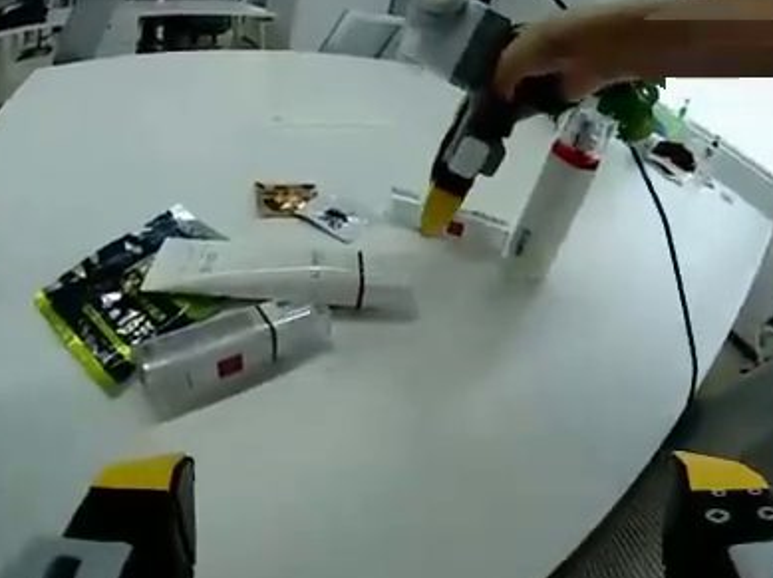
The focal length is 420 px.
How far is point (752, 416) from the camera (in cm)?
25.4
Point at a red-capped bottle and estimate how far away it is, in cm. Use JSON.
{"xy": [551, 195], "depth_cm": 35.4}
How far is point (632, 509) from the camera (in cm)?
22.5
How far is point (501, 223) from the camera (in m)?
0.411
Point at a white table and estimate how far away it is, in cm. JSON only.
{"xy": [442, 414], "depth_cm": 24.8}
